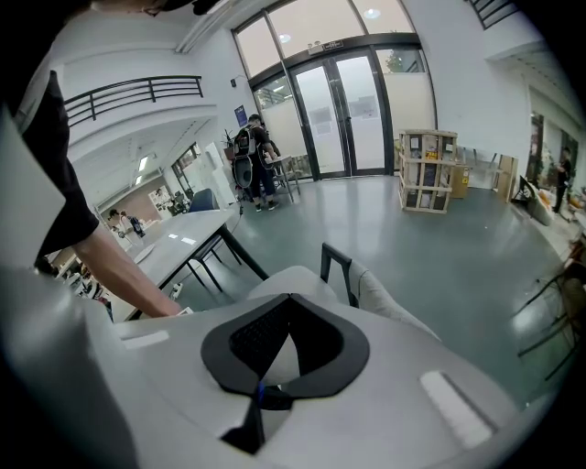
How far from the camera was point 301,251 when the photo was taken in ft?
4.431

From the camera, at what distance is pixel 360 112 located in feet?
6.286

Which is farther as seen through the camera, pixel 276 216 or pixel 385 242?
pixel 276 216

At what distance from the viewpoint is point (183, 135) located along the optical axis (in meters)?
3.318

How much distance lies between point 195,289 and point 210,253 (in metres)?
0.597

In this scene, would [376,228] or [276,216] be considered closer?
[376,228]

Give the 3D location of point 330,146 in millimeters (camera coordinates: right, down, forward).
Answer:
(811, -1720, 2525)

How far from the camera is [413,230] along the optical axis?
3.679ft

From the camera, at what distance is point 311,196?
239.2 cm

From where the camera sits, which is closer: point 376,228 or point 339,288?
point 339,288

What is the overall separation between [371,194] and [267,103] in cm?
293.0

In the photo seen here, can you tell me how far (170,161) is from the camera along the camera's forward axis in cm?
400.6

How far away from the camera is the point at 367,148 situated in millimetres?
2264

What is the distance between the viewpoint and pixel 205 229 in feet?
1.640

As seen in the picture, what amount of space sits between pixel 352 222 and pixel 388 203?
648 mm

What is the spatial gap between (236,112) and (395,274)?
3.988m

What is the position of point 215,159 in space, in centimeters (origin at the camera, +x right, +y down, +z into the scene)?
(-200.3, -185.4, 316.2)

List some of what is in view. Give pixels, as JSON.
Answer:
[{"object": "wooden crate", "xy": [427, 171]}]
